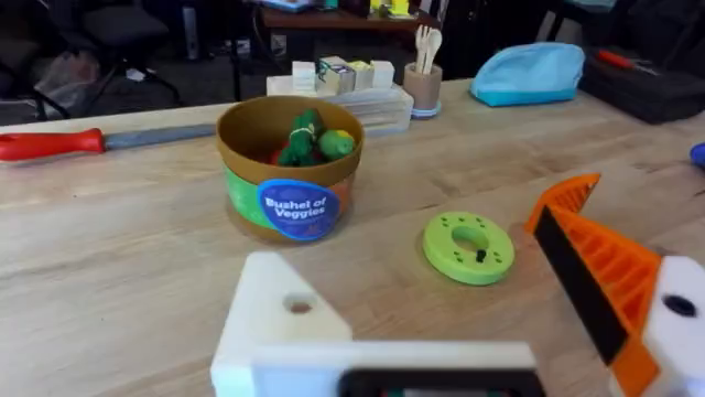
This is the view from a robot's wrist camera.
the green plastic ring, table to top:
2.3 cm.
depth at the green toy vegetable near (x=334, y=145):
35.5 cm.
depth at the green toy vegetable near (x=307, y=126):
39.8 cm.
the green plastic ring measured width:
8.6 cm.
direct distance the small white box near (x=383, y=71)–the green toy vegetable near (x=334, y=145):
26.8 cm.
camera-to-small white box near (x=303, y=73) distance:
53.8 cm.
